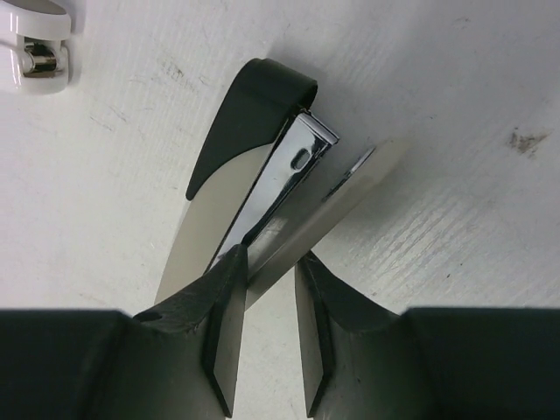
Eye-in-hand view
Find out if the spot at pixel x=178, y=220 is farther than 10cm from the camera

Yes.

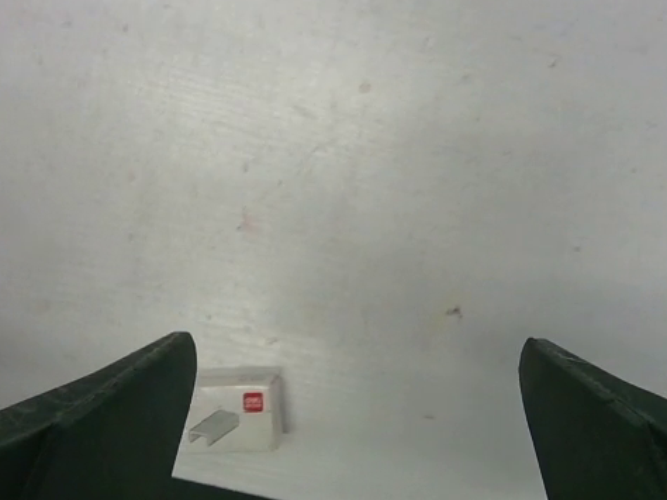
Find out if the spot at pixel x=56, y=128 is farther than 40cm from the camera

No.

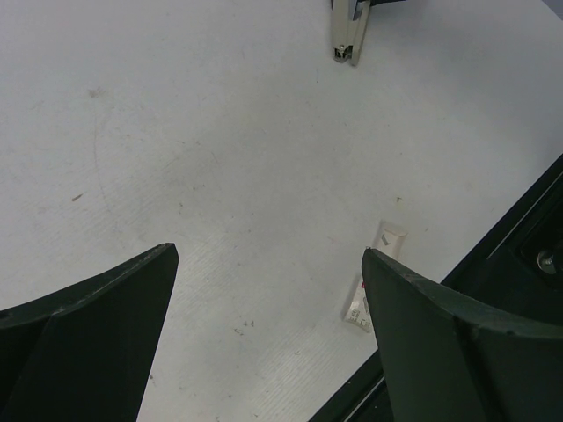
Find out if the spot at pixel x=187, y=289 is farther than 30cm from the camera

Yes.

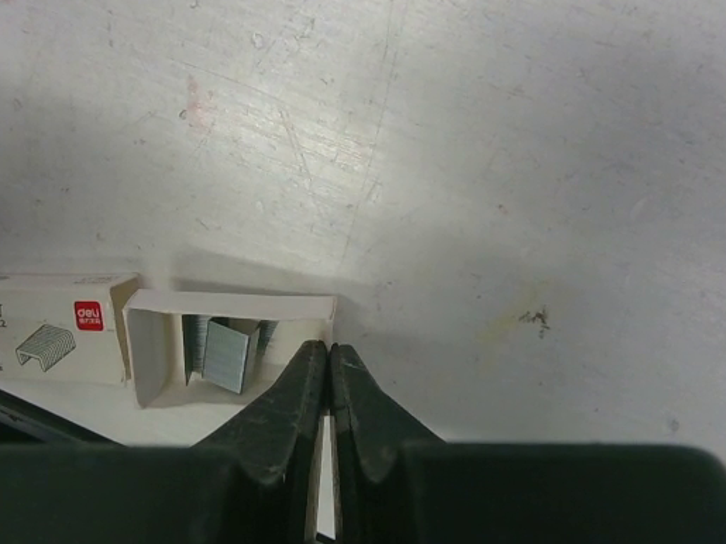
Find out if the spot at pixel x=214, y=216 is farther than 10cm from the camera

Yes.

